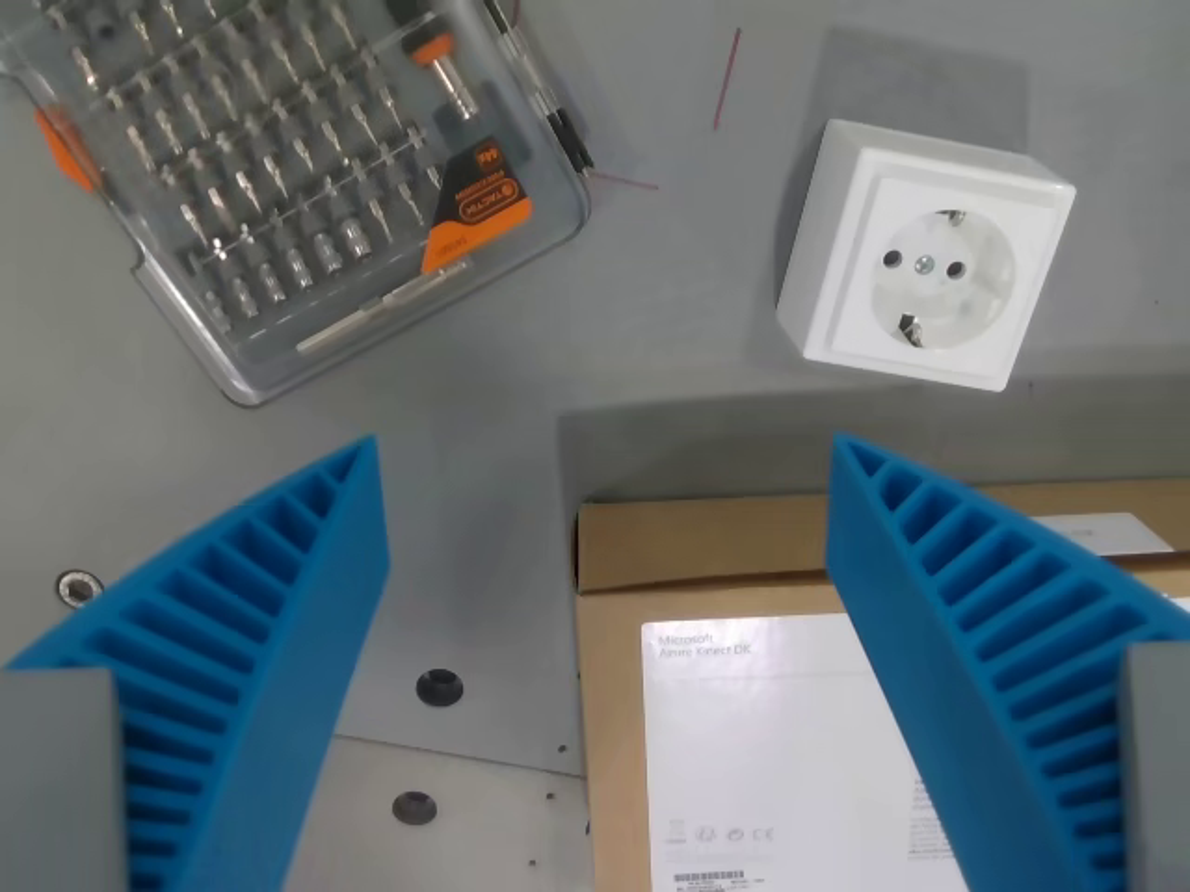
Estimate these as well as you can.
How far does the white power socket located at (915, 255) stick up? The white power socket located at (915, 255) stands 0.051 metres high.
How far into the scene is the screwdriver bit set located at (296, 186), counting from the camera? Along the camera's viewing axis, the screwdriver bit set located at (296, 186) is 0.337 metres out.
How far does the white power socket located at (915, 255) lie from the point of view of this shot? From the viewpoint of this photo, the white power socket located at (915, 255) is 0.330 metres away.
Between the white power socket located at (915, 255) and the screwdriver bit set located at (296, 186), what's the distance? The actual distance between the white power socket located at (915, 255) and the screwdriver bit set located at (296, 186) is close to 0.184 metres.
